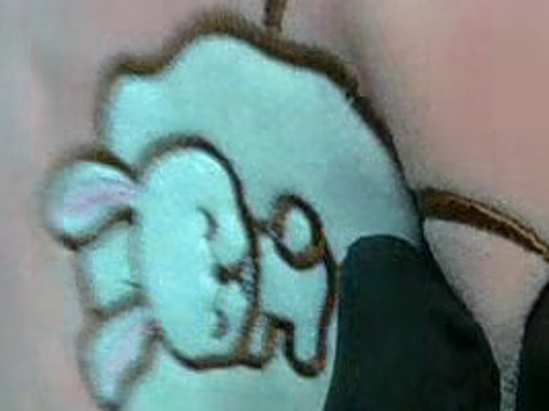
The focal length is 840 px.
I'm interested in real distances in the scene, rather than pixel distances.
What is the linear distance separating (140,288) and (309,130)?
0.054m

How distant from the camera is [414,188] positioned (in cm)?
9.1

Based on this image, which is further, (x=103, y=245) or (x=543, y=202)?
(x=103, y=245)

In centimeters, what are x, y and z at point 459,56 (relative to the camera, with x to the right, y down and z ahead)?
(2.0, -1.6, 8.9)

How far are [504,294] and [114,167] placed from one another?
9.1 cm

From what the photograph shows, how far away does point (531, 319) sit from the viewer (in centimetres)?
7.8

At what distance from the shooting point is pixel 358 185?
0.104 metres

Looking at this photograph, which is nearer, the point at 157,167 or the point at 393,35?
the point at 393,35

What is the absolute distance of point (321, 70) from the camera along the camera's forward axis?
0.107 metres

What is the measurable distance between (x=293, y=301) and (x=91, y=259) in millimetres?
57

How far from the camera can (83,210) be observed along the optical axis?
0.166 m

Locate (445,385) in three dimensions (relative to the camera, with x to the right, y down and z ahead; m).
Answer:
(0.014, 0.015, 0.067)

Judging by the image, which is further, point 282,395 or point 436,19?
point 282,395

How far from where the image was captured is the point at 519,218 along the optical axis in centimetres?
8.6

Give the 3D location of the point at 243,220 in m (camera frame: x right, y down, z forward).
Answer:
(-0.004, 0.002, 0.126)

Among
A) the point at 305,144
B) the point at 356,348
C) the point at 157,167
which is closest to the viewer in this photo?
the point at 356,348

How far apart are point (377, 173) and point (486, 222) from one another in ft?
0.071

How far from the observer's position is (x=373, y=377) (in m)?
0.070

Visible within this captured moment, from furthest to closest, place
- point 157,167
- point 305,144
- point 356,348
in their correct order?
point 157,167, point 305,144, point 356,348

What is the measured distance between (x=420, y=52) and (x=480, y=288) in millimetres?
28

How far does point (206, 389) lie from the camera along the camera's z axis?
138mm

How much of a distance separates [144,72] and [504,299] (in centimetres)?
8.4

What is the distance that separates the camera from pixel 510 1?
3.52 inches
